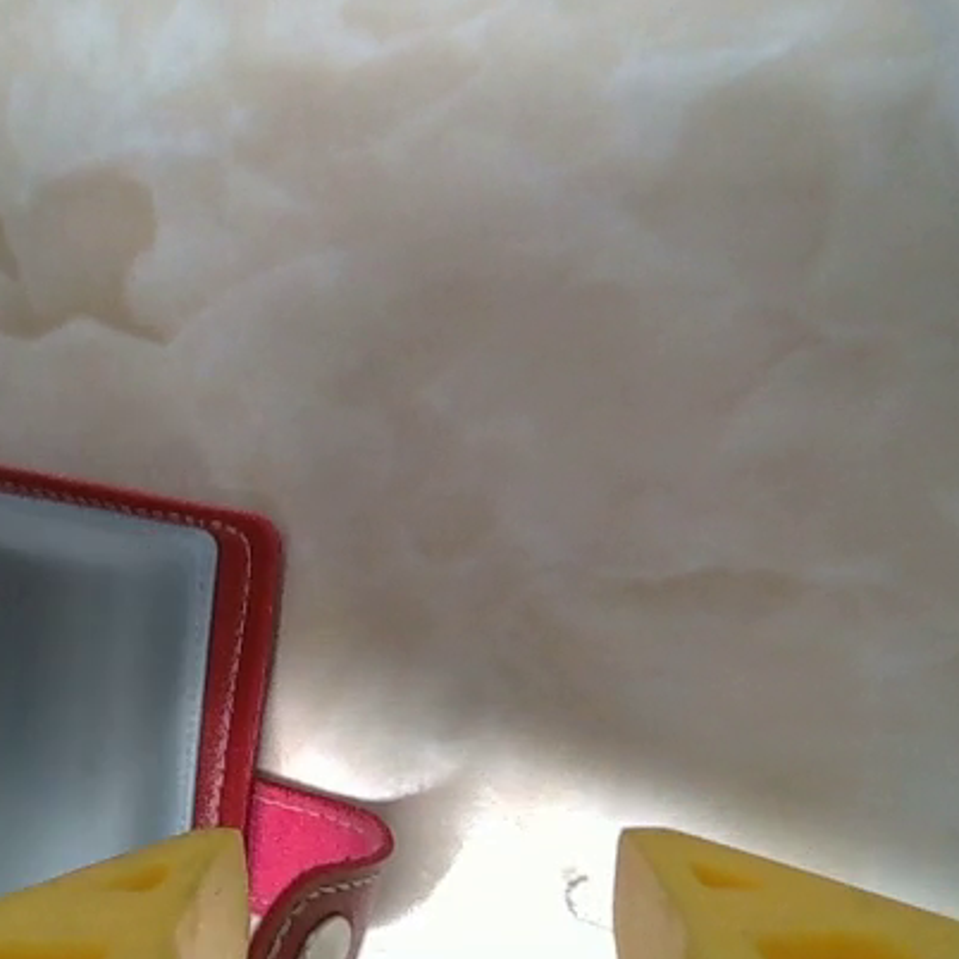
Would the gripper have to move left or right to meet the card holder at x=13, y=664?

left

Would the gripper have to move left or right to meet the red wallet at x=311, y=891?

left

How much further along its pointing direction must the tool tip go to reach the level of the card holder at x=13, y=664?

57 millimetres

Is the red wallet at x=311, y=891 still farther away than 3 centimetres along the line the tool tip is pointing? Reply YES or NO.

NO

